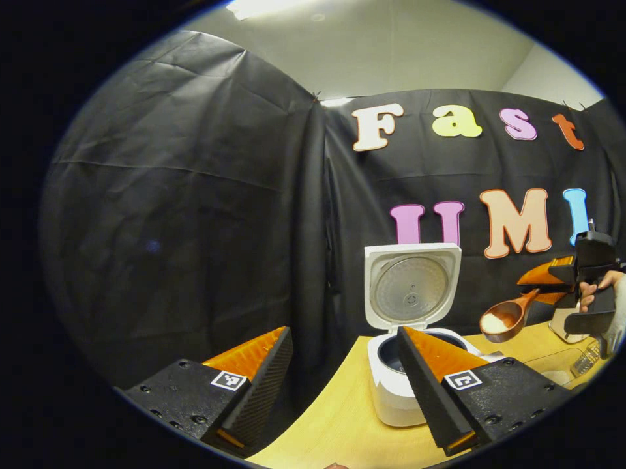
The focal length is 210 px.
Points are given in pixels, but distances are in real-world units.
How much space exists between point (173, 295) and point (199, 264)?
9.8cm

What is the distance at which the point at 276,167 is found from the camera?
649mm

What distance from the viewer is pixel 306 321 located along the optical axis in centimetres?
75.7

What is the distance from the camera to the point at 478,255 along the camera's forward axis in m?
0.601

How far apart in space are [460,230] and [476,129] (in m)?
0.532

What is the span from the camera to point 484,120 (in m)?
0.545

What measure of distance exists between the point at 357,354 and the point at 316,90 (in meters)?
1.468

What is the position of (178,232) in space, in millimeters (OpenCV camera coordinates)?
(-268, -5, 353)

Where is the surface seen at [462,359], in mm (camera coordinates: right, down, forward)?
(75, 77, 70)

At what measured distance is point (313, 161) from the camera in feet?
2.868

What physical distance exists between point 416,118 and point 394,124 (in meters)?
0.115

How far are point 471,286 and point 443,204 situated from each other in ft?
1.287

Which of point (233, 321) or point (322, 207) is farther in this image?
point (322, 207)

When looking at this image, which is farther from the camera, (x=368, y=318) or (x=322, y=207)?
(x=322, y=207)

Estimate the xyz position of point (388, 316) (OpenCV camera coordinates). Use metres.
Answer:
(0.182, 0.237, 0.460)

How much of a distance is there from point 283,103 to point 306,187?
418 mm

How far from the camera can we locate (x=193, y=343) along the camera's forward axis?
338mm

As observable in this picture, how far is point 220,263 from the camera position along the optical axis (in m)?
0.443

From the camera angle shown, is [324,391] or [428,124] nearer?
[324,391]

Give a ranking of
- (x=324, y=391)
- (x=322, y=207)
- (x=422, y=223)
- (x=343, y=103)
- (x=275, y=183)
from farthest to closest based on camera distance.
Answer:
(x=343, y=103) → (x=322, y=207) → (x=422, y=223) → (x=275, y=183) → (x=324, y=391)

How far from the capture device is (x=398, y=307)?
0.453 m

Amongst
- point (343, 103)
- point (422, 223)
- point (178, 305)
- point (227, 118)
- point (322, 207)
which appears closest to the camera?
point (178, 305)

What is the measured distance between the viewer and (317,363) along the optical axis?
2.489 feet
